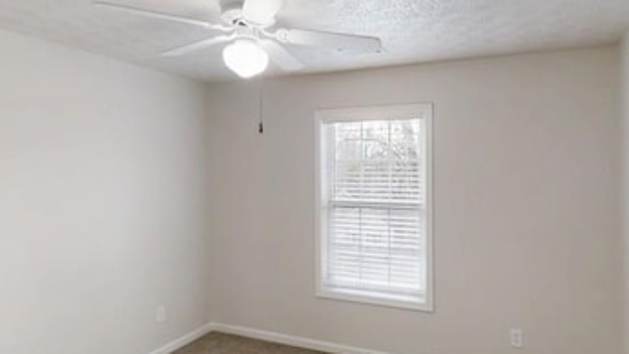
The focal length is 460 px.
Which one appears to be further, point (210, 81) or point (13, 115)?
point (210, 81)

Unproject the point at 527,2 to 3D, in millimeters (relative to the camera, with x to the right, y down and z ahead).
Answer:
(1043, -851, 2177)

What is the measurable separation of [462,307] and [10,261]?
9.78 feet

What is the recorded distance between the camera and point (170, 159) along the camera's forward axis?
3.99m

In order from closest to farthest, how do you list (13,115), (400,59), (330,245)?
(13,115)
(400,59)
(330,245)

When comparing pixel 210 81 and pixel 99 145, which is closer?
pixel 99 145

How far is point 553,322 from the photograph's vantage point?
312 cm

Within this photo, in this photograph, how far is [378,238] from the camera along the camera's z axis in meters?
3.83

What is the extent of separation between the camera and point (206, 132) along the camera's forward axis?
436 centimetres

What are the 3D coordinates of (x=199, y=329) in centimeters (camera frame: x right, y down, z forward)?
(-104, 138, 432)

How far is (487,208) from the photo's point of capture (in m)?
3.30

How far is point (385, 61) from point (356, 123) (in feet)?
2.02

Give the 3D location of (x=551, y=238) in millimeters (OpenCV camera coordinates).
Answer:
(1628, 414, 3096)

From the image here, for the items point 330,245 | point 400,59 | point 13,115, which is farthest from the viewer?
point 330,245

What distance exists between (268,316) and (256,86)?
2054 millimetres

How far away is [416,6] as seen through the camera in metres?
2.24

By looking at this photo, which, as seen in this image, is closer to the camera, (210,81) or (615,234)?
(615,234)

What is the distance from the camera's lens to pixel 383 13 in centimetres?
235

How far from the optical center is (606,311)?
2967 mm

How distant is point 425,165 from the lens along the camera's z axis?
3.51 m

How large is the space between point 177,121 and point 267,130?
77cm

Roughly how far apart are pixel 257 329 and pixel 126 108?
7.22ft

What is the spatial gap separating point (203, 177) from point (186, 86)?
2.76 feet
